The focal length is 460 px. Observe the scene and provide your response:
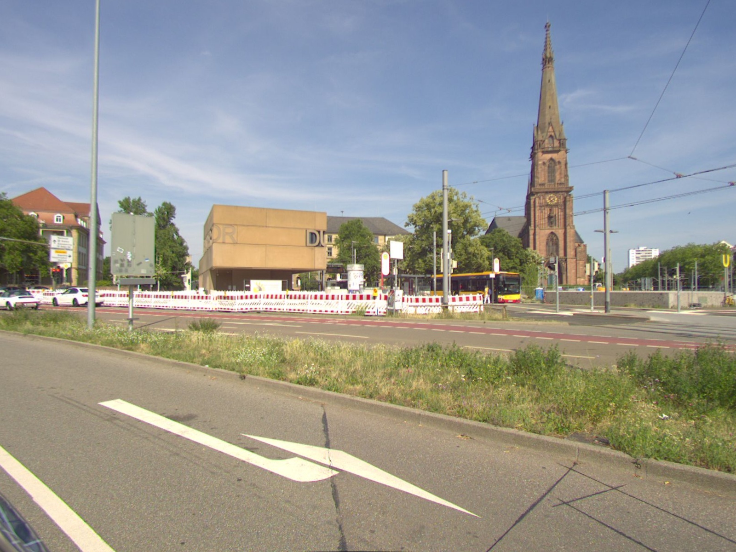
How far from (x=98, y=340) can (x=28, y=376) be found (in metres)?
3.89

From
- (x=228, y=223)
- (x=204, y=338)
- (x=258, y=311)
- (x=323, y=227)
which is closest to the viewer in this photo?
(x=204, y=338)

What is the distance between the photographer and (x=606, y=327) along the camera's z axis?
18440 millimetres

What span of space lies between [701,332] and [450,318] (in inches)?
364

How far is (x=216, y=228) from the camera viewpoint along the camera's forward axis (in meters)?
34.8

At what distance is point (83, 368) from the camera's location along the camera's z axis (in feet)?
26.6

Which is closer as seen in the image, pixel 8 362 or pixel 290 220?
pixel 8 362

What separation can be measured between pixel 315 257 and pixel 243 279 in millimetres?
6608

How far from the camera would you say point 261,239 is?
119 feet

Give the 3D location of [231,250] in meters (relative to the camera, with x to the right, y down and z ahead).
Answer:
(-10.57, -1.96, 35.20)

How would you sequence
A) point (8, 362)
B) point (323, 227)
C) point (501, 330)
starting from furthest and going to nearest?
point (323, 227) > point (501, 330) > point (8, 362)

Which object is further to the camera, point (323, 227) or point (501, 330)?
point (323, 227)

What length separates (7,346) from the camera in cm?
1139

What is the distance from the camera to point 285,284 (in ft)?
134

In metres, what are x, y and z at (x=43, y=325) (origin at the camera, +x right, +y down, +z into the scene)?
(-9.99, 1.49, 13.92)

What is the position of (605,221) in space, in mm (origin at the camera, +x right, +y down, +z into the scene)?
(14110, -3195, 27582)

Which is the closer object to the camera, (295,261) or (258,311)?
(258,311)

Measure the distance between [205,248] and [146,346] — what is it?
33.7 m

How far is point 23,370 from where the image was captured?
795 centimetres

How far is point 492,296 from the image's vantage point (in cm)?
3796

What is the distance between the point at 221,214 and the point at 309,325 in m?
20.5

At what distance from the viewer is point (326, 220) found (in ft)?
126

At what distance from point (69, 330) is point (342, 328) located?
8.59 metres
